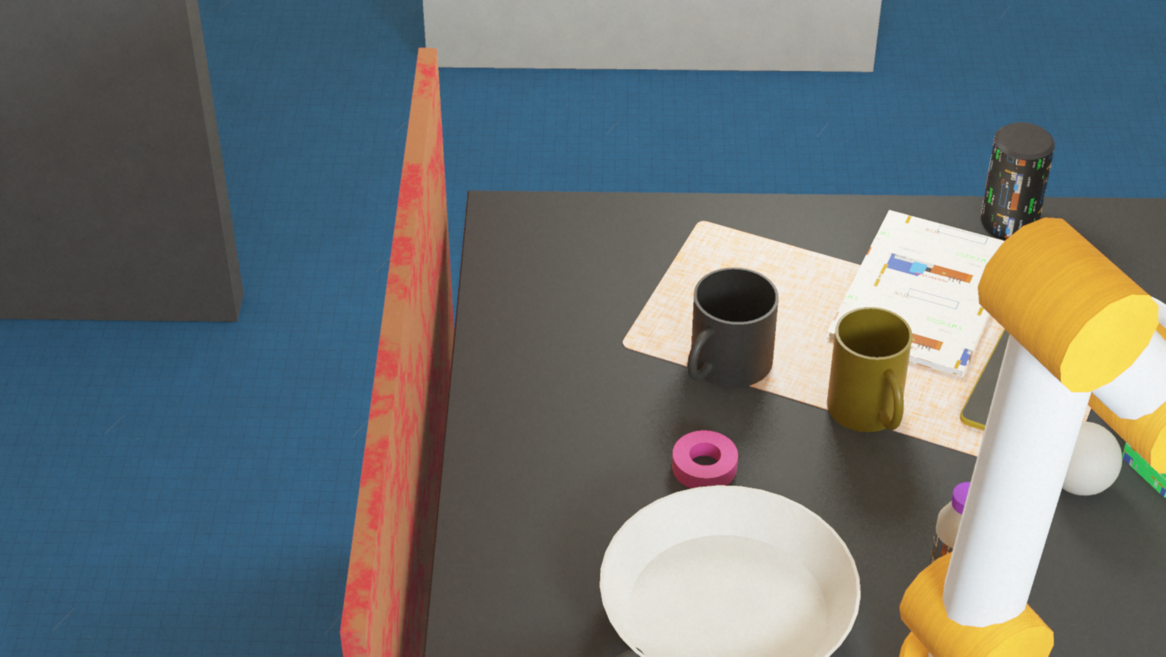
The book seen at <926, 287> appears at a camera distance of 2.20 m.
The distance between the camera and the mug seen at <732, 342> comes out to 2.05 m.
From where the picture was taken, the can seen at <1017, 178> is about 2.21 m away.
